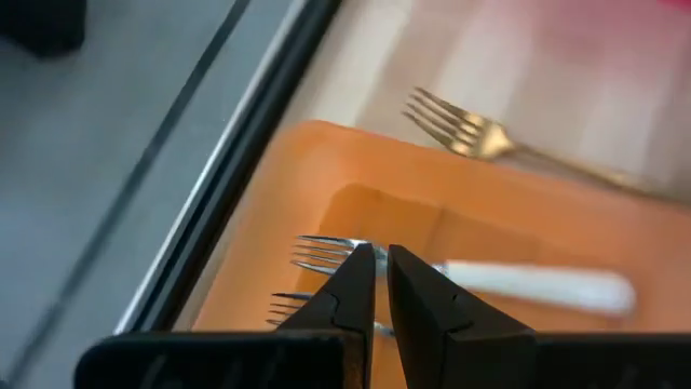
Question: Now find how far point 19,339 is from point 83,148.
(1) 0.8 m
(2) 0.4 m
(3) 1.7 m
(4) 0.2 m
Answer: (1) 0.8 m

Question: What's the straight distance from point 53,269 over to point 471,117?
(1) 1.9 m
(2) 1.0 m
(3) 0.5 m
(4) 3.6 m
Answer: (1) 1.9 m

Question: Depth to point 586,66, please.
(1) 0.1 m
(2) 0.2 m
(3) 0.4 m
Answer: (2) 0.2 m

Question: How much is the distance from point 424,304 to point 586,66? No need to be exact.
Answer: 0.2 m

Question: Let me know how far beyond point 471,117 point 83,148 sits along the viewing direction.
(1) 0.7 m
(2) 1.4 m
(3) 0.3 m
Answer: (2) 1.4 m

